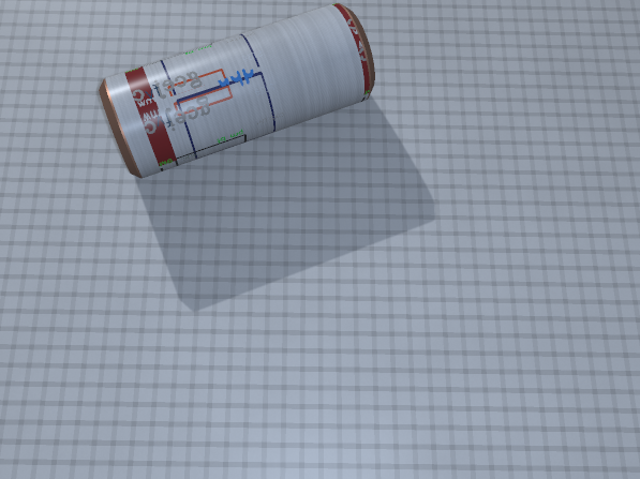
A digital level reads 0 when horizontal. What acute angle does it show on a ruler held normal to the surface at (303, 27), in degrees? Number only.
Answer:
73
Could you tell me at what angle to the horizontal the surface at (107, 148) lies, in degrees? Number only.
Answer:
0
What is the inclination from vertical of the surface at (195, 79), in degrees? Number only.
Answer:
86
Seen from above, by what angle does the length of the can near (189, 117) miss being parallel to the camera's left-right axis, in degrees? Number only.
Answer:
22
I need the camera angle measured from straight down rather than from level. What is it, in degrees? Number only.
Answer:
18
